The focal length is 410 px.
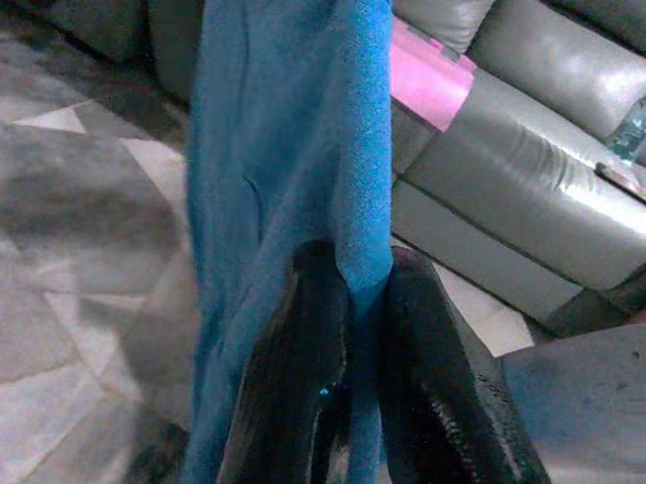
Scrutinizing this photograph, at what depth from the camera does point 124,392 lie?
2.254ft

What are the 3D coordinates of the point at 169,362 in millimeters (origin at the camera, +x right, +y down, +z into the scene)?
(-290, 224, 749)

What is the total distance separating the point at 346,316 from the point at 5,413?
2.514 ft

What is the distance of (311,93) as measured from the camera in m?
0.113

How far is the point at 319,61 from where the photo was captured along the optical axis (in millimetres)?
105

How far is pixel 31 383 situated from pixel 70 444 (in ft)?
0.384

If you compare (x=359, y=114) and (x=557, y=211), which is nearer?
(x=359, y=114)

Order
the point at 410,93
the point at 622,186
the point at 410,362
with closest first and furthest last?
the point at 410,362 → the point at 410,93 → the point at 622,186

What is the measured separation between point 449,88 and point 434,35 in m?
0.464

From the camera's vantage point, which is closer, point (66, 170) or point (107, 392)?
point (107, 392)

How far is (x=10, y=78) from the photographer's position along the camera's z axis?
1.012 metres

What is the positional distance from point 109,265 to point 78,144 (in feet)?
1.152

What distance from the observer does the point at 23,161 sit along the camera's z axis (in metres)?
0.883

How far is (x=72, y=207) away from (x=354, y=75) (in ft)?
3.127

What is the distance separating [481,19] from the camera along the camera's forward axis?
1217mm

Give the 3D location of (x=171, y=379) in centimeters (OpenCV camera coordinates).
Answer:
(-28.0, 24.9, 73.1)

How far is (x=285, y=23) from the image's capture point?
0.439 ft

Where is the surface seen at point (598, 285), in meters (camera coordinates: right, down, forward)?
(0.671, 0.111, 1.007)

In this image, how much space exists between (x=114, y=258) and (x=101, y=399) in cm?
28.5

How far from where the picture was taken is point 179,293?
0.840m

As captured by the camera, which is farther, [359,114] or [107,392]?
[107,392]

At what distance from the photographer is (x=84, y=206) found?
0.875m

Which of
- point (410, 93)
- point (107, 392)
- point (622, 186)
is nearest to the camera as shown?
point (107, 392)
